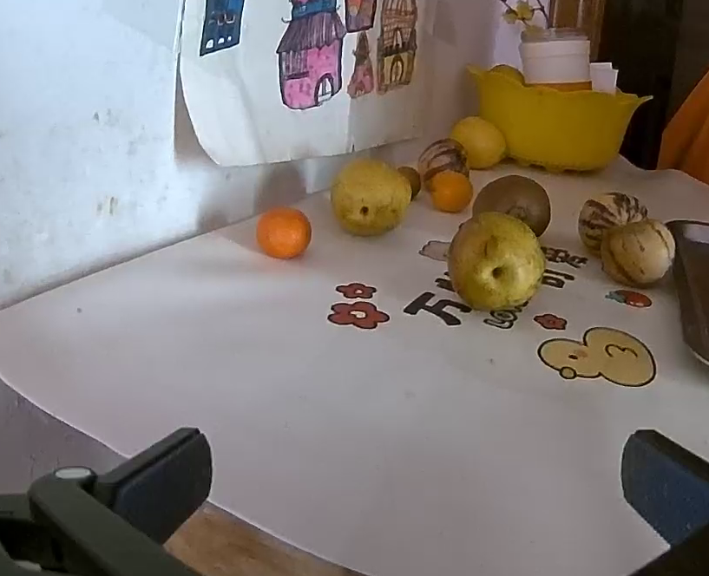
Quick one: the yellow bowl near (554, 119) nearer the lens than the spot at (360, 285)? Reply YES or NO. Answer: NO.
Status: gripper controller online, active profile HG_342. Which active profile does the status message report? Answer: The active profile is HG_342.
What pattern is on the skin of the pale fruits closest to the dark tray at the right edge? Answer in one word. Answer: Stripes
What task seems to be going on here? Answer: Picking up or sorting fruit
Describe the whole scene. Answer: Several round fruits, including orange, yellow, brown and striped ones, are spread over a white tabletop printed with flowers and cartoon designs. A yellow container stands at the back, and a sheet with colourful drawings of buildings hangs on the pale wall. Two dark gripper jaws reach in from the bottom corners.
